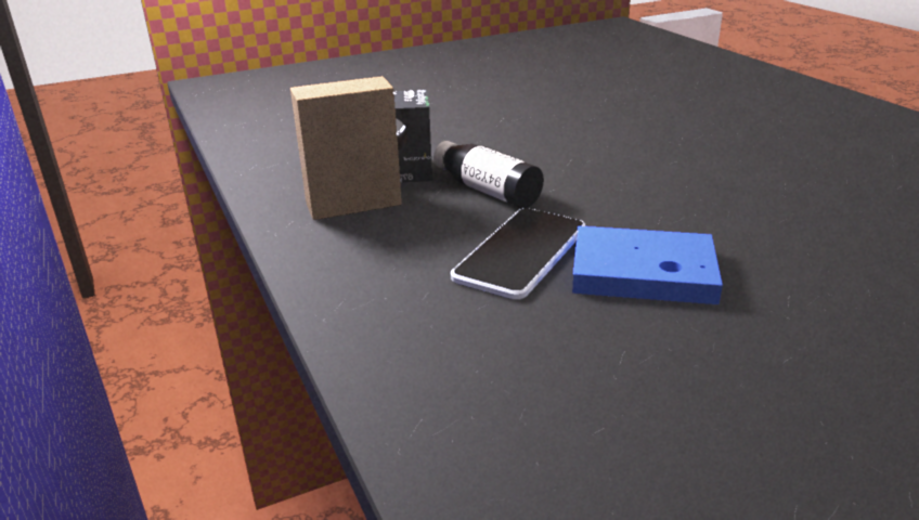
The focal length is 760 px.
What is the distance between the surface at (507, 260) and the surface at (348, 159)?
19.1 centimeters.

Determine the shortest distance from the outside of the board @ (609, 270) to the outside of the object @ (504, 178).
8.2 centimeters.

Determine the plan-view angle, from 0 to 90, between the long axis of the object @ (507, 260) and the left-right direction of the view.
60 degrees.

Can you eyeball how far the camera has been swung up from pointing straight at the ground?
60 degrees.

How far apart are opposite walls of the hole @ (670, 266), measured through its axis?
1.9 centimeters.

